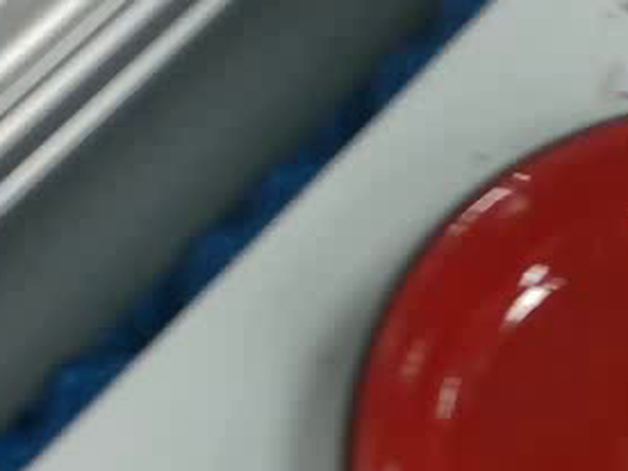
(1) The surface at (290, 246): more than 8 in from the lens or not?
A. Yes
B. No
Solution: A
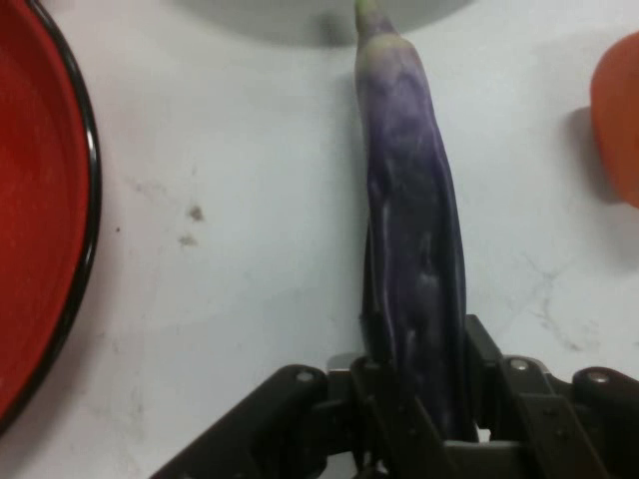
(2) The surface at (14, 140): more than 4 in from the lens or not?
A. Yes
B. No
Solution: A
